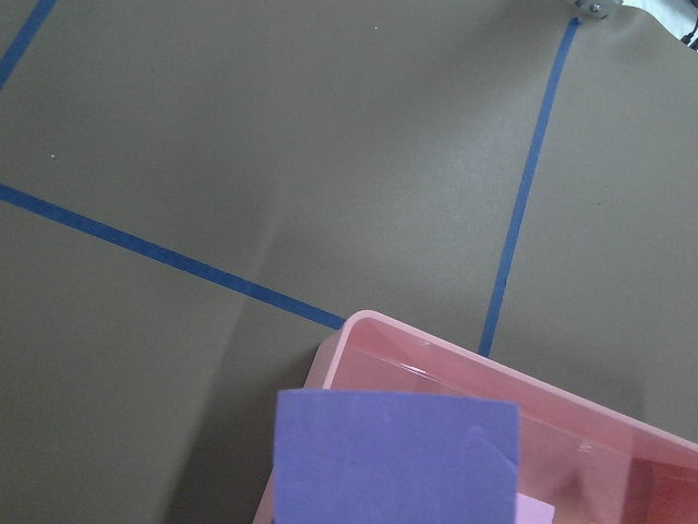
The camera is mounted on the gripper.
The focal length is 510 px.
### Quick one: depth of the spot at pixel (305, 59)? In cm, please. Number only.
41.3

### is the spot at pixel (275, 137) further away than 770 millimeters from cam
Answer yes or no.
No.

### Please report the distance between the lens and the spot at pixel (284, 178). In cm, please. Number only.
39.2

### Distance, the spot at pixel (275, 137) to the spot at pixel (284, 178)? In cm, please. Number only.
3.4

